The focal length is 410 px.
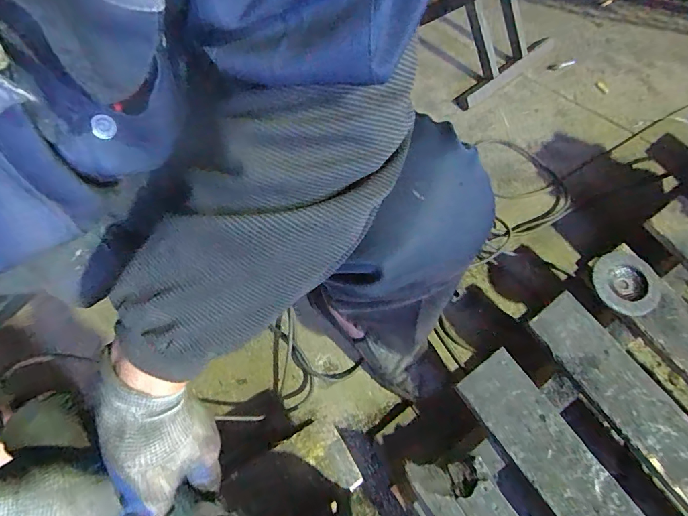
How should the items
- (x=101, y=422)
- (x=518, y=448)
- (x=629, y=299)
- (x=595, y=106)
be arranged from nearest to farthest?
(x=101, y=422) < (x=518, y=448) < (x=629, y=299) < (x=595, y=106)

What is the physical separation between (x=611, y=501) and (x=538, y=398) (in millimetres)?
140

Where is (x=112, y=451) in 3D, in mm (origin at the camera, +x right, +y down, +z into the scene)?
(-147, 123, 262)

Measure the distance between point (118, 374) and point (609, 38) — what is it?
1.28m

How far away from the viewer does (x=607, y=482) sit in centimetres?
51.6

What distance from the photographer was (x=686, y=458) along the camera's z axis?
1.751ft

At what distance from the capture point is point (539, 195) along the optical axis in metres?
0.82

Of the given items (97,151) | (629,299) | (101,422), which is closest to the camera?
(97,151)

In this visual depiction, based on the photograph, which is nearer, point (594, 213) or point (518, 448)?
point (518, 448)

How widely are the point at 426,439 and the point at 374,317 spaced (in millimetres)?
229

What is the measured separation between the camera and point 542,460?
524mm

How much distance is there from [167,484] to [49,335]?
50.2cm

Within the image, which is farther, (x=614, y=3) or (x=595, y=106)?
(x=614, y=3)

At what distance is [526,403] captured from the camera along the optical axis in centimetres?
54.5

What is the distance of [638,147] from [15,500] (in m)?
1.10

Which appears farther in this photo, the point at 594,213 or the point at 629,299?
the point at 594,213

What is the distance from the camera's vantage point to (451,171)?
0.839 feet

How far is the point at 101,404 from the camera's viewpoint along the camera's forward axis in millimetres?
269

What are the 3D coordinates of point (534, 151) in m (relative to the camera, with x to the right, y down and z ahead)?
(0.388, -0.216, 0.839)

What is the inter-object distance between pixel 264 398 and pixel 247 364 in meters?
0.06

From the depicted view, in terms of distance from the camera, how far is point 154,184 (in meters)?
0.33

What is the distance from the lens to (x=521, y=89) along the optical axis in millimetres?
919

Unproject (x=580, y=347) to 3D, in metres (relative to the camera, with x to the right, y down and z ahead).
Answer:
(0.329, 0.124, 0.573)
